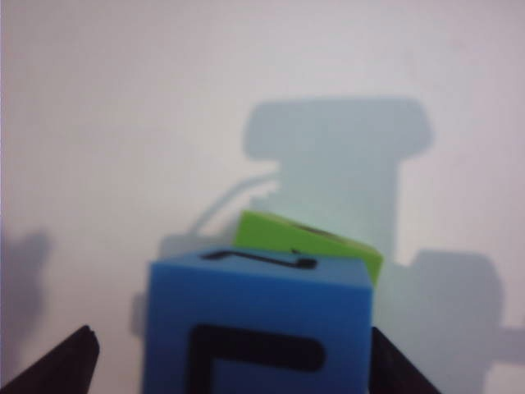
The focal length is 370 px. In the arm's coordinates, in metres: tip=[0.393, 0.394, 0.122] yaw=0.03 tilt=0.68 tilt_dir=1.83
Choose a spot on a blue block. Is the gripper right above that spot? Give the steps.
Blue block: pixel (255, 329)
Where the gripper would land: (232, 341)
Offset right in the image: about 0.009 m
Offset up in the image: about 0.007 m
Image right, in the arm's axes = (cos(yaw), sin(yaw)) = (cos(0.03), sin(0.03)) = (1.000, 0.030)
Image up, in the arm's axes = (-sin(yaw), cos(yaw)) = (-0.030, 1.000)
Move = offset right * image right + offset up * image up = 0.009 * (1.000, 0.030) + 0.007 * (-0.030, 1.000) = (0.009, 0.007) m
Target = tip + move = (0.393, 0.394) + (0.009, 0.007) = (0.402, 0.401) m
Length of the move = sqrt(0.009^2 + 0.007^2) = 0.011 m
Lined up (within 0.02 m)? 0.011 < 0.02, so yes
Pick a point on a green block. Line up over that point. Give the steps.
Green block: pixel (312, 241)
Where the gripper would land: (232, 341)
Offset right in the image: about 0.018 m
Offset up in the image: about 0.025 m
Image right, in the arm's axes = (cos(yaw), sin(yaw)) = (cos(0.03), sin(0.03)) = (1.000, 0.030)
Image up, in the arm's axes = (-sin(yaw), cos(yaw)) = (-0.030, 1.000)
Move = offset right * image right + offset up * image up = 0.018 * (1.000, 0.030) + 0.025 * (-0.030, 1.000) = (0.017, 0.026) m
Target = tip + move = (0.393, 0.394) + (0.017, 0.026) = (0.410, 0.420) m
Length of the move = sqrt(0.017^2 + 0.026^2) = 0.031 m
Lined up already (within 0.02 m)? 0.031 >= 0.02, so no
